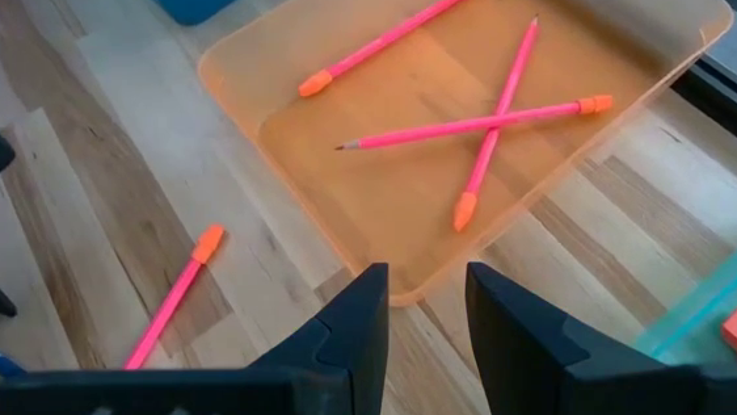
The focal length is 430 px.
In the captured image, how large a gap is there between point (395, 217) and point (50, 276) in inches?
8.72

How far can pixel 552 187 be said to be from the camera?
0.264 m

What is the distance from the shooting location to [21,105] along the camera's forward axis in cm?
34.0

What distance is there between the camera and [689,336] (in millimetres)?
220

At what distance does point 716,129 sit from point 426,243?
209 mm

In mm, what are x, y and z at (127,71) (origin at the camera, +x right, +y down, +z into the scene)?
(-189, -107, 343)

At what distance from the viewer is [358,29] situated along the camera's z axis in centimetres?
32.9

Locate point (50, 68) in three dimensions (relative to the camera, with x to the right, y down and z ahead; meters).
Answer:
(-0.255, -0.111, 0.353)

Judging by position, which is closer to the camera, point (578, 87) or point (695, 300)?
point (695, 300)

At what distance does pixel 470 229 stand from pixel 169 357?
0.191 metres

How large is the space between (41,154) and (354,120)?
0.229 m

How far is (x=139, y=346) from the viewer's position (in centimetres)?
25.1

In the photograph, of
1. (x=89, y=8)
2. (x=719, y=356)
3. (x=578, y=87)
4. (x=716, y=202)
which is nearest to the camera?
(x=719, y=356)

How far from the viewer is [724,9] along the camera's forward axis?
0.741ft

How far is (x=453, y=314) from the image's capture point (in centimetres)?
24.0

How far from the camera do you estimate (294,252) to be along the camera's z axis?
0.873 feet

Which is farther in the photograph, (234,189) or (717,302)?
(234,189)
